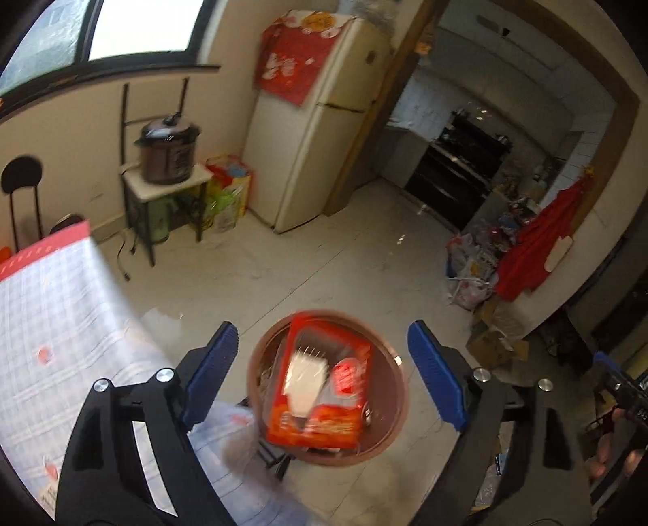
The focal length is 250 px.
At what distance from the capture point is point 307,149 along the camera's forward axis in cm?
122.0

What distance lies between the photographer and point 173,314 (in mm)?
972

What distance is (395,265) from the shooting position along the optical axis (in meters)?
1.868

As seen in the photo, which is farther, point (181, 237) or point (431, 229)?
point (431, 229)

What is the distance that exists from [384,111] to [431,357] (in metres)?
1.788

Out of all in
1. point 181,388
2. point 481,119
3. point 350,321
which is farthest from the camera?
point 481,119

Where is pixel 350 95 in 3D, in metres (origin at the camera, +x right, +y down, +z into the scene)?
(0.139, -0.882, 1.136)

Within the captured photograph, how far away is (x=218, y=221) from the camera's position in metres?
1.377

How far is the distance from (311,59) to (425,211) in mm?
2409

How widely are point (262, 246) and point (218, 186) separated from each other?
0.454m

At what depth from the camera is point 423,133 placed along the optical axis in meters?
2.848

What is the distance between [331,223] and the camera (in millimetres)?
1936

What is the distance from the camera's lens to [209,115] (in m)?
1.186

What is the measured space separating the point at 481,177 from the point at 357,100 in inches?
78.23

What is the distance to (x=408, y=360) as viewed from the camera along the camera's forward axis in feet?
4.133

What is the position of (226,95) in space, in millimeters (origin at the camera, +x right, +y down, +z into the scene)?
(-585, -980, 1174)

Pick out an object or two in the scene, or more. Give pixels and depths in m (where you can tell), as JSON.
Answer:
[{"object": "brown trash bin", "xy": [393, 408], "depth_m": 0.350}, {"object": "checked tablecloth table", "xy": [48, 344]}, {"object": "red snack package", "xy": [320, 380]}]

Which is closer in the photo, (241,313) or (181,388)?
(181,388)
